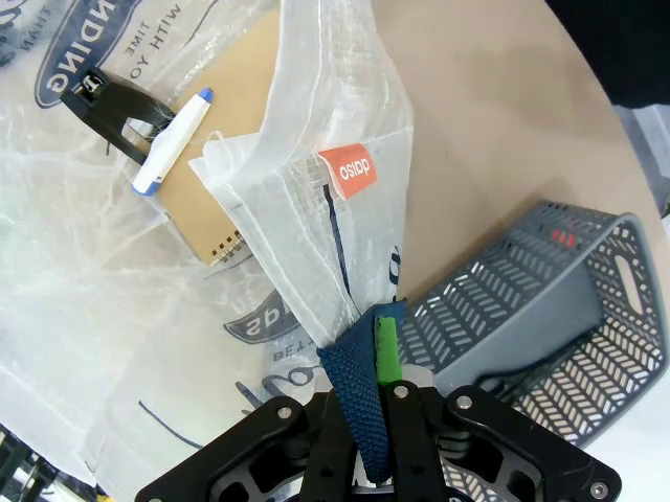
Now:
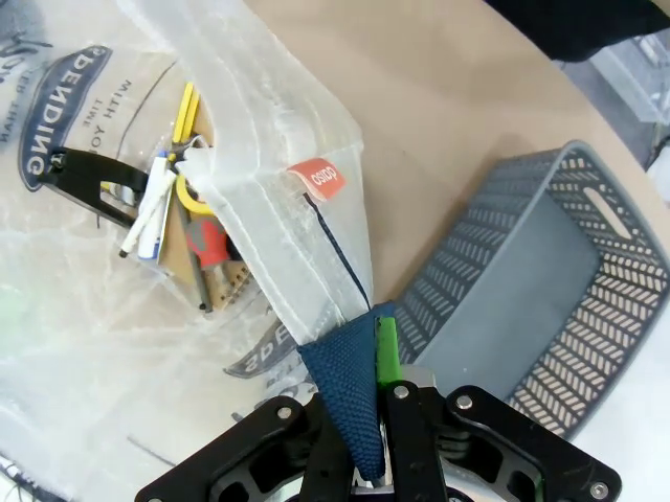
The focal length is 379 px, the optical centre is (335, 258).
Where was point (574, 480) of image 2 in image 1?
on the gripper
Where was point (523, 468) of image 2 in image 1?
on the gripper
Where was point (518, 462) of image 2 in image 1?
on the gripper
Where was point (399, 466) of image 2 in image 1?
on the gripper
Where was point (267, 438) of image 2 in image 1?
on the gripper
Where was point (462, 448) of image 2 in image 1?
on the gripper
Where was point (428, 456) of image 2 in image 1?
on the gripper
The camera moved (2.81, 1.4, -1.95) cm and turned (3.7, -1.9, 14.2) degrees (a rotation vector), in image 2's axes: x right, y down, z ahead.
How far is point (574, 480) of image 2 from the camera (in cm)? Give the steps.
Same point in image 1: it moves with the camera, so can't triangulate
Depth ≈ 6.3 cm
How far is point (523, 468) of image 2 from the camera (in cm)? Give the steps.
Same point in image 1: it moves with the camera, so can't triangulate
Depth ≈ 7.5 cm
